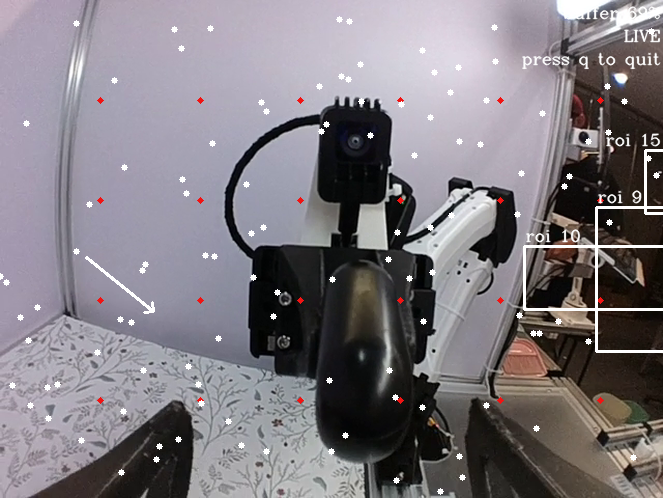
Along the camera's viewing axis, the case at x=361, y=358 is 7.8 cm out.
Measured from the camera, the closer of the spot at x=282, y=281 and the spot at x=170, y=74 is the spot at x=282, y=281.
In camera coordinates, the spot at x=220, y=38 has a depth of 58.4 cm.
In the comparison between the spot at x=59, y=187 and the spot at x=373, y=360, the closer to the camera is the spot at x=373, y=360.
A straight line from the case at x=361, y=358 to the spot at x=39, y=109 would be 80.9 cm long.
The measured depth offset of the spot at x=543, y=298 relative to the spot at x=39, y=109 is 64.3 cm.
